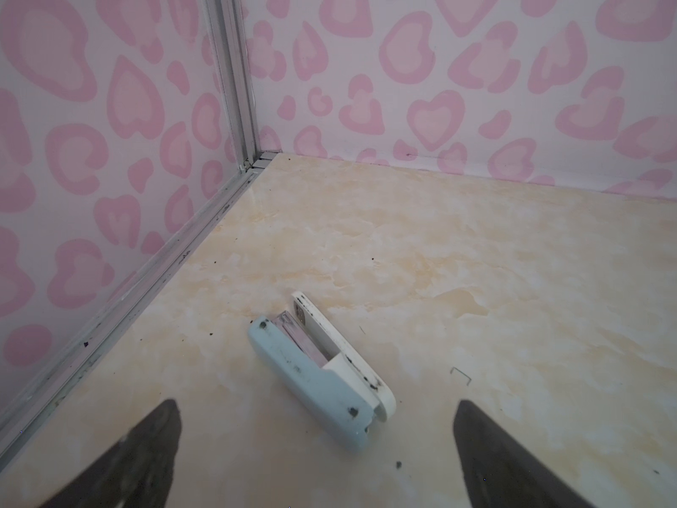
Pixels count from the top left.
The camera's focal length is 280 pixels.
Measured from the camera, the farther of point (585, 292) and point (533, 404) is point (585, 292).
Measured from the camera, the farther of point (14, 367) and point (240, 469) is point (14, 367).
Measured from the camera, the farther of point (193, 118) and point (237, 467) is point (193, 118).
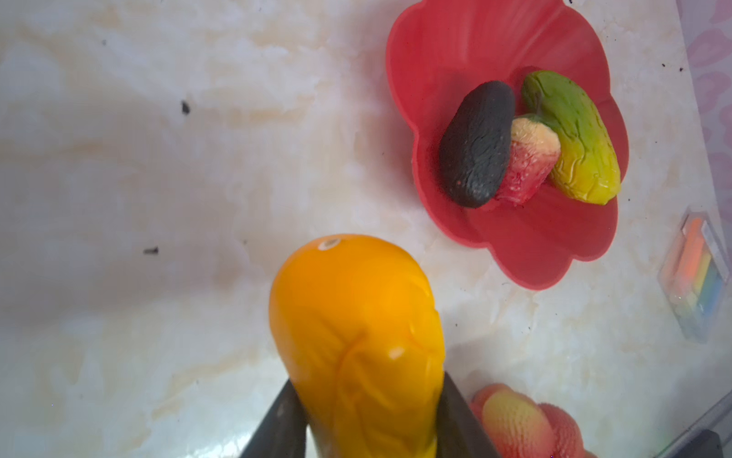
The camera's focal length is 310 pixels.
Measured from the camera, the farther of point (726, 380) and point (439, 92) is point (726, 380).
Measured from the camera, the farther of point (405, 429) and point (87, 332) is point (87, 332).
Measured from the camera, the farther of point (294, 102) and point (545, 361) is point (545, 361).
